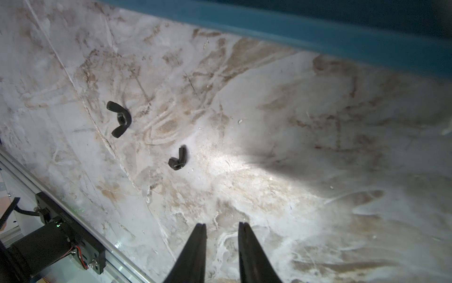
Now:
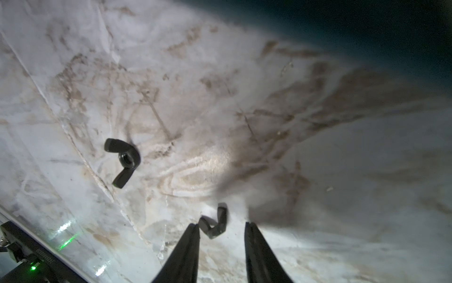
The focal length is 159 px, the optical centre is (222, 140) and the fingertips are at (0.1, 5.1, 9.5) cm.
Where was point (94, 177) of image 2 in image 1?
[103, 139]
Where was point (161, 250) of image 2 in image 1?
[147, 194]
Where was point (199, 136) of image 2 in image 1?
[165, 95]
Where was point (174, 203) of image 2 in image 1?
[154, 151]
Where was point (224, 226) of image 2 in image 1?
[184, 163]
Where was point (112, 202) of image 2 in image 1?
[114, 159]
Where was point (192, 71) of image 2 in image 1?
[158, 52]
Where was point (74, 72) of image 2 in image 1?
[91, 61]
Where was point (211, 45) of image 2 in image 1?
[166, 35]
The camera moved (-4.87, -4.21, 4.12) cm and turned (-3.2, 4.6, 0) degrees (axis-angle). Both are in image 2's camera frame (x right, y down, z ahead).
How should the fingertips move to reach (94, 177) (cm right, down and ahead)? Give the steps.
Same point in image 1: (103, 139)
Lens distortion: small
With the camera's turn undone = (103, 139) rotated by (3.2, -4.6, 0) degrees = (81, 130)
Disparity in y = 130 - 177 = -47 px
Pixels from centre = 130 - 140 = -10 px
Depth = (focal length * move down - pixels from centre * move ahead) / disparity = (159 * (-4.21) - (-10) * 4.12) / (-47) = (-669.39 - (-41.2)) / (-47) = -628.19 / (-47) = 13.4 cm
Right of the camera ~ -10.8 cm
Down from the camera ~ 2.9 cm
Offset = (right, down, depth) - fingertips = (-10.8, 2.9, 13.4) - (0.1, 5.1, 9.5) = (-10.9, -2.2, 3.9) cm
If I closed now, would that point be between the fingertips? no
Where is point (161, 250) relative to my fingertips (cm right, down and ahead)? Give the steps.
Same point in image 1: (147, 194)
Lens distortion: small
With the camera's turn undone = (147, 194) rotated by (3.2, -4.6, 0) degrees = (132, 186)
Disparity in y = 186 - 250 = -64 px
Pixels from centre = 186 - 140 = 46 px
Depth = (focal length * move down - pixels from centre * move ahead) / disparity = (159 * (-4.21) - 46 * 4.12) / (-64) = (-669.39 - 189.52) / (-64) = -858.91 / (-64) = 13.4 cm
Right of the camera ~ -5.2 cm
Down from the camera ~ 8.7 cm
Offset = (right, down, depth) - fingertips = (-5.2, 8.7, 13.4) - (0.1, 5.1, 9.5) = (-5.3, 3.6, 3.9) cm
If I closed now, would that point be between the fingertips? no
